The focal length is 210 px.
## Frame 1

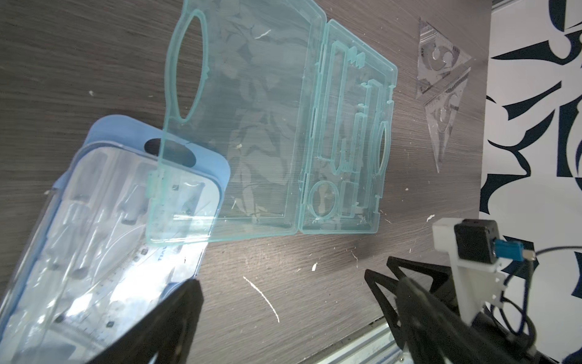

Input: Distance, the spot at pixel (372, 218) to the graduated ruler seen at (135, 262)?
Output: Approximately 30.6 centimeters
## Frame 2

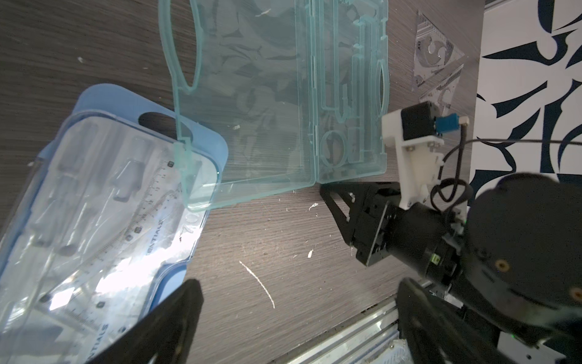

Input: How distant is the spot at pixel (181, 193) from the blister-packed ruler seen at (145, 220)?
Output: Approximately 3.0 centimeters
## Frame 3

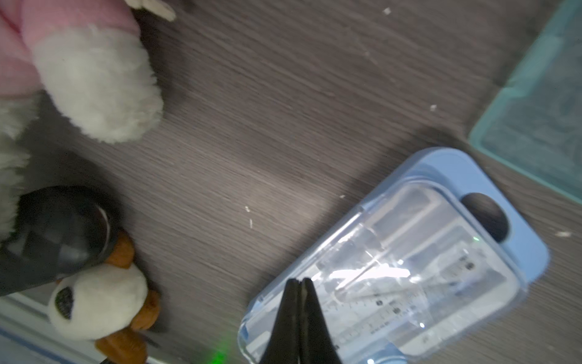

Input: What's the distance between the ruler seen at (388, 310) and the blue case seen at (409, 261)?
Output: Approximately 3.6 centimeters
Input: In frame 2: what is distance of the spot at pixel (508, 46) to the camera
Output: Approximately 54.1 centimeters
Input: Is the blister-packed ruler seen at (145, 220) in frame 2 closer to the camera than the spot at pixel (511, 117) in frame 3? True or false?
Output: False
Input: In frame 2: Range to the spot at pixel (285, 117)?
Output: Approximately 23.7 centimeters
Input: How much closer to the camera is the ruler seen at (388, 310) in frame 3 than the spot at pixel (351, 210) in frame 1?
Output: 17.3 centimeters
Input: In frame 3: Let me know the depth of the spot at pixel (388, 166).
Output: Approximately 12.5 centimeters
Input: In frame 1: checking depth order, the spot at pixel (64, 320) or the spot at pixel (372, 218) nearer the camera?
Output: The spot at pixel (64, 320)
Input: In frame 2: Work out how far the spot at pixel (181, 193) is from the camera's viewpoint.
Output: Approximately 16.9 centimeters
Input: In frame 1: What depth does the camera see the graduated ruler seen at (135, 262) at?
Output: Approximately 16.5 centimeters
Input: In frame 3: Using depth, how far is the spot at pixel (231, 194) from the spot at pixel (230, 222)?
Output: Approximately 2.0 centimeters
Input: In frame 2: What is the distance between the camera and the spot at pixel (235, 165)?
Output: Approximately 21.0 centimeters
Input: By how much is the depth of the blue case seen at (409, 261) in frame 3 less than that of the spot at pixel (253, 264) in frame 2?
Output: 10.8 centimeters
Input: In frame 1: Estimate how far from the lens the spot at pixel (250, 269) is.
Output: Approximately 22.9 centimeters
